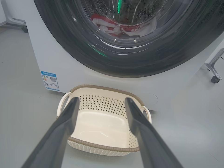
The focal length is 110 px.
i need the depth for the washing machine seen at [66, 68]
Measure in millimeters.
Depth: 447 mm.

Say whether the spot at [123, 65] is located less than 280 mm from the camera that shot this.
Nope.

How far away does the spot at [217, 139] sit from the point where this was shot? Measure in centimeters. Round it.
Estimated at 57 cm.

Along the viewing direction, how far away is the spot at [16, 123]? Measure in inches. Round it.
The depth is 17 in.

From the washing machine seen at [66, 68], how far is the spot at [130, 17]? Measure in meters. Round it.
Best guess: 0.29 m.

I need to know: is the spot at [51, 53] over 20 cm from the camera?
Yep.

